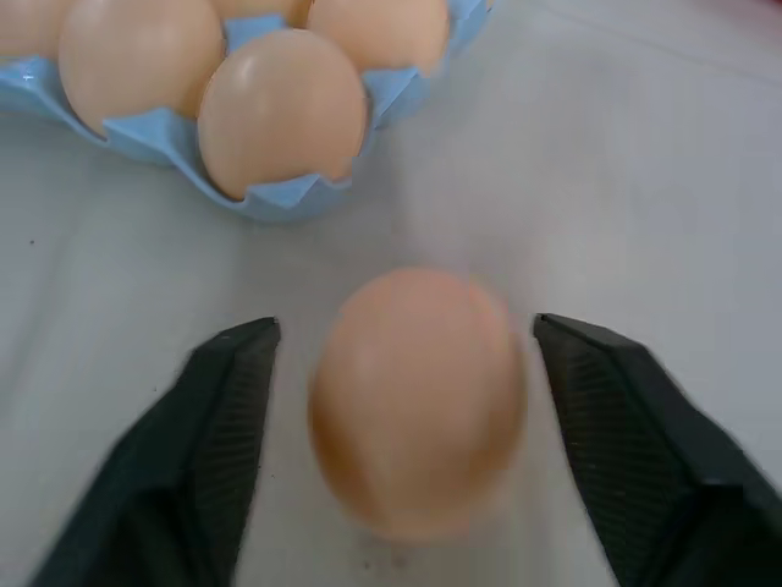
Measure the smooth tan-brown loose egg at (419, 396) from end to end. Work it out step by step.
True size ≈ 4.9 cm
Opposite edges: (370, 527), (465, 279)
Size in pixels = √((465 - 370)² + (527 - 279)²) = 266 px
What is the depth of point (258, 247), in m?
0.140
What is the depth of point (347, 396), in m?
0.083
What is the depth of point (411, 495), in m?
0.081
